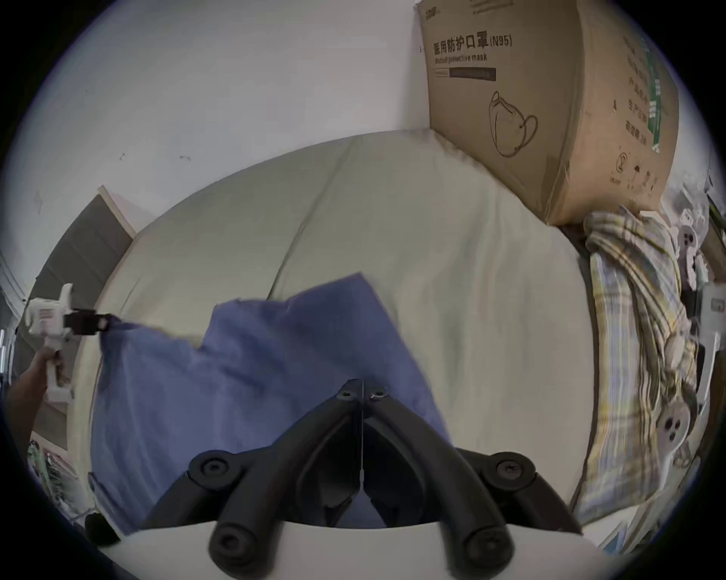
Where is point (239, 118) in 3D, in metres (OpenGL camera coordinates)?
(-0.417, 0.582, -0.490)

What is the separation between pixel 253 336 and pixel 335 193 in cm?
27.0

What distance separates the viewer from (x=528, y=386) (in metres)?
0.131

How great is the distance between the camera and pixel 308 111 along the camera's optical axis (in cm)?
52.3

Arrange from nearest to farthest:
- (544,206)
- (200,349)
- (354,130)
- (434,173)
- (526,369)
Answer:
(526,369), (200,349), (544,206), (434,173), (354,130)

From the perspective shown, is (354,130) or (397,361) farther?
(354,130)

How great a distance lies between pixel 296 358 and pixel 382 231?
180 millimetres

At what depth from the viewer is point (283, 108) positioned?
50.1 centimetres

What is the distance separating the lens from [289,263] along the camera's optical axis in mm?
257

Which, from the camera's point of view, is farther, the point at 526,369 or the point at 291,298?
the point at 291,298

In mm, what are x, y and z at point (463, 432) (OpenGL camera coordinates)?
(74, -104, -124)

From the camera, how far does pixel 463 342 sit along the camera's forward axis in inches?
6.52

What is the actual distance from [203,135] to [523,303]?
98.2 centimetres

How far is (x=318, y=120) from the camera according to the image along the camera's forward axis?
1.819ft

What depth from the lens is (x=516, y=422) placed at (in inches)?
4.62

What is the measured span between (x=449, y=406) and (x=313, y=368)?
0.373ft

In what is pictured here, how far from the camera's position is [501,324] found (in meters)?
0.167

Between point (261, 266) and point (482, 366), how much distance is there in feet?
0.902

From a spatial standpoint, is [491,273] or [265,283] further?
[265,283]

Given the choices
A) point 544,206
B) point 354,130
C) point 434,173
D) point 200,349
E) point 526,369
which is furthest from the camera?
point 354,130

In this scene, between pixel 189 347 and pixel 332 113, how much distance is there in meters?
0.742

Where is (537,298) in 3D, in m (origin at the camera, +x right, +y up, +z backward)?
(0.179, -0.009, -0.174)

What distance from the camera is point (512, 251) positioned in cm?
21.4
